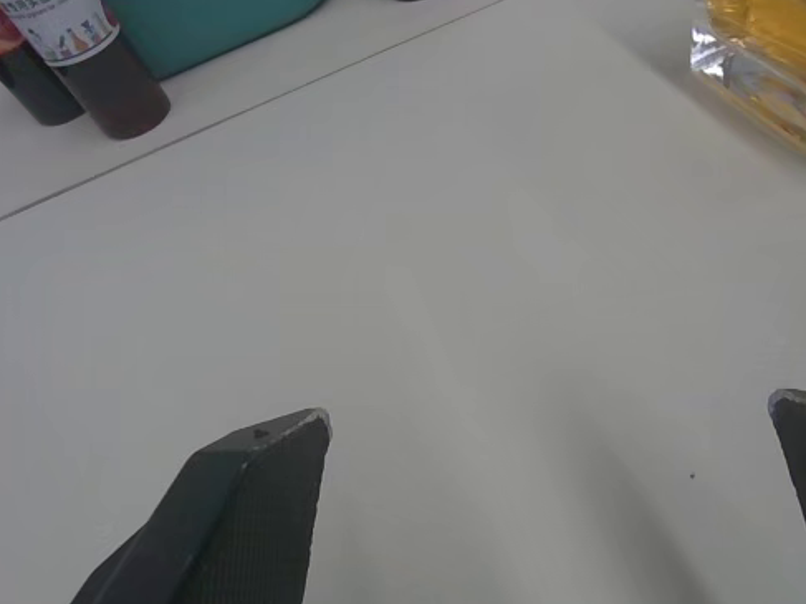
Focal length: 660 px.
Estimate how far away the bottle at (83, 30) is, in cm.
28.9
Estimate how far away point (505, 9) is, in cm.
32.8
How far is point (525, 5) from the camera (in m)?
0.326
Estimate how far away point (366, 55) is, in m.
0.331
